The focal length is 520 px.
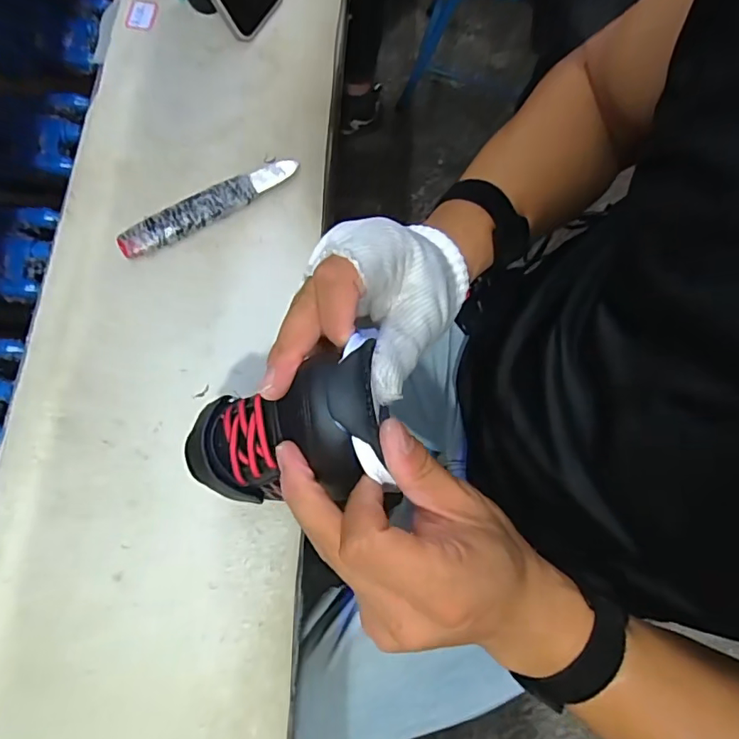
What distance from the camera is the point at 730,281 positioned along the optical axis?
0.229 meters

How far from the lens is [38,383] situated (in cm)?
40.3

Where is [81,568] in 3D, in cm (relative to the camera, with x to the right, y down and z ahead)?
(-20.7, 14.3, 37.2)

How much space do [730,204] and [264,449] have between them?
0.248 meters

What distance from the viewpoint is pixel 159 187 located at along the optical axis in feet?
1.533

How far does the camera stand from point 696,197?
0.239 metres

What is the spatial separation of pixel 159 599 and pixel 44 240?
0.364m

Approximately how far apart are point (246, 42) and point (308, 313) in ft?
1.238

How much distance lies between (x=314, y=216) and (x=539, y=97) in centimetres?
20.8

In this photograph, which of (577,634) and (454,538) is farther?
(577,634)

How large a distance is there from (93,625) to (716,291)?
0.432 meters

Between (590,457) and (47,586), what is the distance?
1.252 feet

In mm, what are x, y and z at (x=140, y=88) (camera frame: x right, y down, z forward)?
(-217, -266, 492)

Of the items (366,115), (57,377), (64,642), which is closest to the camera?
(64,642)

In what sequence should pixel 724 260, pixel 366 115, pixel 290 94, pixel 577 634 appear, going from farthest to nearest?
pixel 366 115
pixel 290 94
pixel 577 634
pixel 724 260

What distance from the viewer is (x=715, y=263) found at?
235mm

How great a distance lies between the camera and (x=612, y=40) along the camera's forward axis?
1.151ft

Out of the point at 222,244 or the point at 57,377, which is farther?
the point at 222,244

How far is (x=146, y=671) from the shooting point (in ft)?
1.183

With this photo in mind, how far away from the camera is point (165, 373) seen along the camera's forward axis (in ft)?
1.381

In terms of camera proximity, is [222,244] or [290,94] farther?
[290,94]

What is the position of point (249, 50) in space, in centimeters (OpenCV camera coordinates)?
(-11.5, -30.7, 50.0)

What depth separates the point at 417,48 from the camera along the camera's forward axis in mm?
1458
